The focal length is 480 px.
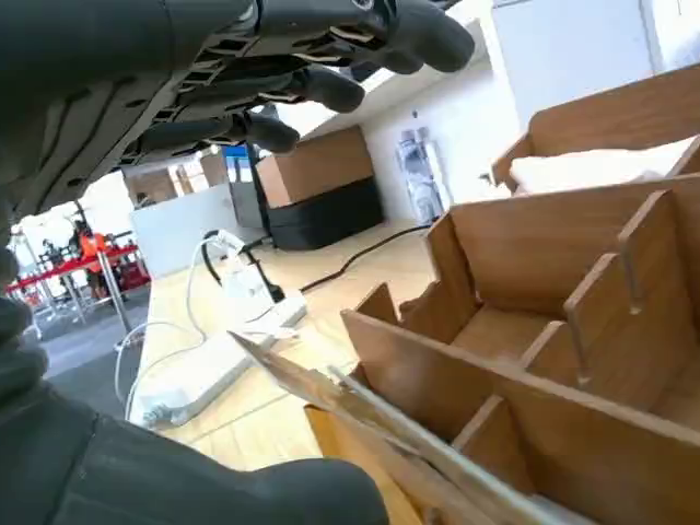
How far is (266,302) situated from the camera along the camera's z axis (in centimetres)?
49.6

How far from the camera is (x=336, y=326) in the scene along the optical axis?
0.467 metres

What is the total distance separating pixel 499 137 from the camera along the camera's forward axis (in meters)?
0.739

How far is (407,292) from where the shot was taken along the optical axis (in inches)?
20.23

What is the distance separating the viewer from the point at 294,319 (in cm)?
51.4

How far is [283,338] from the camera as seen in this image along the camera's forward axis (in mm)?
463
